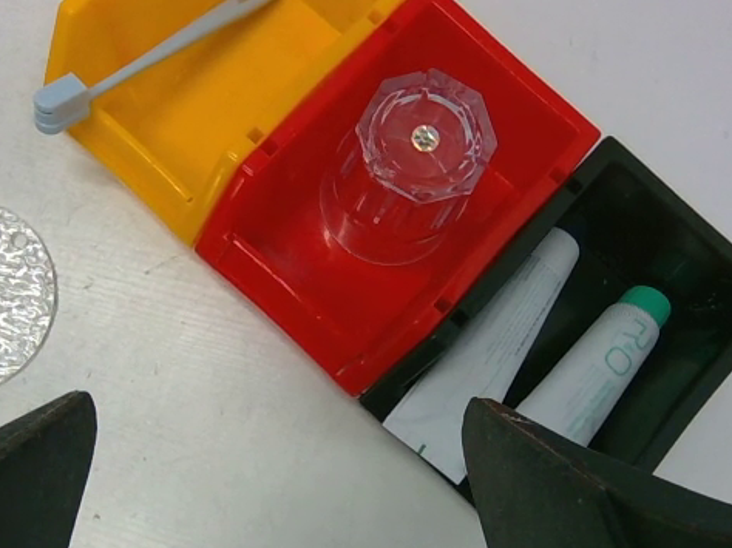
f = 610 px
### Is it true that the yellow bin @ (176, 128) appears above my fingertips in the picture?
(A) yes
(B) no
A

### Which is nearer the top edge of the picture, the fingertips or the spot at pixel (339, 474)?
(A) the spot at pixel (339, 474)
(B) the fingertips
B

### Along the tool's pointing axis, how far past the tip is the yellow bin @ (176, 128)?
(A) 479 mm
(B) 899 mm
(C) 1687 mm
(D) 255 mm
D

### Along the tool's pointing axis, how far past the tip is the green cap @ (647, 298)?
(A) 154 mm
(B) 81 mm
A

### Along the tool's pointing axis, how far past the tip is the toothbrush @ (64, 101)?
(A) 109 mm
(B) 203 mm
B

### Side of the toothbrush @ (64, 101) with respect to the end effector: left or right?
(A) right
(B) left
B

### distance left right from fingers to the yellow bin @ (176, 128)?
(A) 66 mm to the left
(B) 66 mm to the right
A

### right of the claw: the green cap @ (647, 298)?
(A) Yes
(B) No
A

